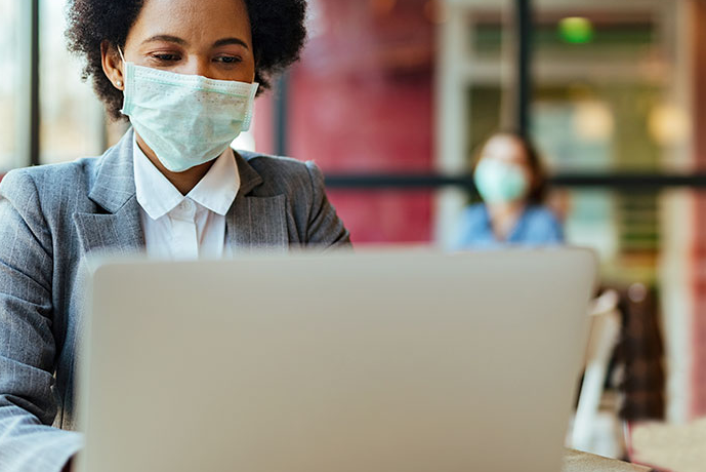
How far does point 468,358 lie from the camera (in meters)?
0.81

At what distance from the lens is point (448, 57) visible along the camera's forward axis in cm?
537

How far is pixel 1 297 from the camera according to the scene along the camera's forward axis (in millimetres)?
1201

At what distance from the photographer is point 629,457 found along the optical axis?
260 centimetres

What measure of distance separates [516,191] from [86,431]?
10.4 feet

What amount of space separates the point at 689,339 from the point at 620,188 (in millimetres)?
1897

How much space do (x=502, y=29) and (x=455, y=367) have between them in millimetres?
4560

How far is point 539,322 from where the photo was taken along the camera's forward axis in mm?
840

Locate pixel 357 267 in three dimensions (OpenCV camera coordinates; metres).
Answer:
(0.00, 0.02, 0.77)

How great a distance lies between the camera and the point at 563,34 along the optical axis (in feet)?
18.1

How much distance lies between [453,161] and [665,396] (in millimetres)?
2005

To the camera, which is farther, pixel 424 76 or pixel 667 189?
pixel 424 76

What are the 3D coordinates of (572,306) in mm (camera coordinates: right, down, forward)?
(179, 57, 852)

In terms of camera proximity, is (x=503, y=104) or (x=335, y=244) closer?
(x=335, y=244)

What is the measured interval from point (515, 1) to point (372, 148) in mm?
1349

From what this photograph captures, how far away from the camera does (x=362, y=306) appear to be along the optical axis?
78cm

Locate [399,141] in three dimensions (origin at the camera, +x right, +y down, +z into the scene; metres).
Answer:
(0.23, -0.48, 5.20)

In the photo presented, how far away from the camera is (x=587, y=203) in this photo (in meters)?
5.43

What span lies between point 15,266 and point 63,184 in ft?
0.49

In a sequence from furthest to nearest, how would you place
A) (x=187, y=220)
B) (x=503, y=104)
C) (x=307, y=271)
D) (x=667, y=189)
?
(x=503, y=104), (x=667, y=189), (x=187, y=220), (x=307, y=271)

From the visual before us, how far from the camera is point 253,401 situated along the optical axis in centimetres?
76

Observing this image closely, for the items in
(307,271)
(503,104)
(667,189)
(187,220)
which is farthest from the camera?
(503,104)

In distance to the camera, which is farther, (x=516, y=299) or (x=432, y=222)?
(x=432, y=222)
